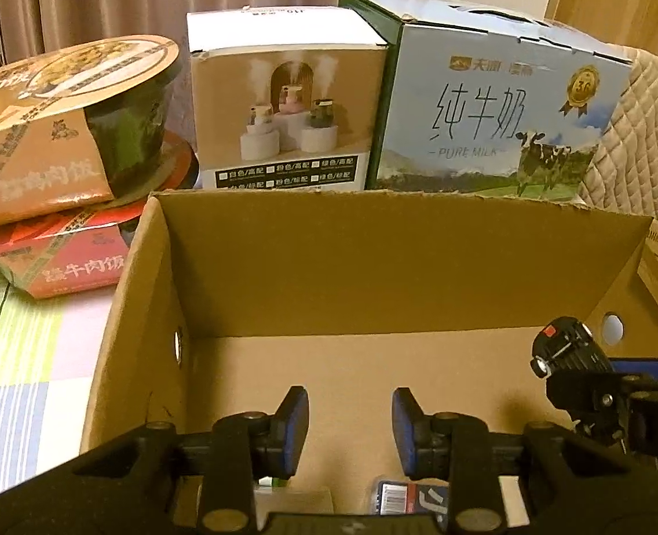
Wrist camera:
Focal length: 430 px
(1) Work out how much farther the spot at <405, 168> lies from the camera than the spot at <398, 259> does. [centimetres] No need to be exact. Format: JSON
Solution: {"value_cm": 8}
(2) Checking: how far is the spot at <324, 395> from my camera right now? [centimetres] No need to be exact. Format: JSON
Solution: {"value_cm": 28}
(3) Taking depth into account, what's the distance between the spot at <398, 259> and the spot at <36, 52>? [centimetres] No need to be exact. Format: JSON
Solution: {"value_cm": 122}
(4) What depth would a depth sensor at the camera report for the spot at <54, 340>? [centimetres] No need to be exact. Format: JSON
Solution: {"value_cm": 29}
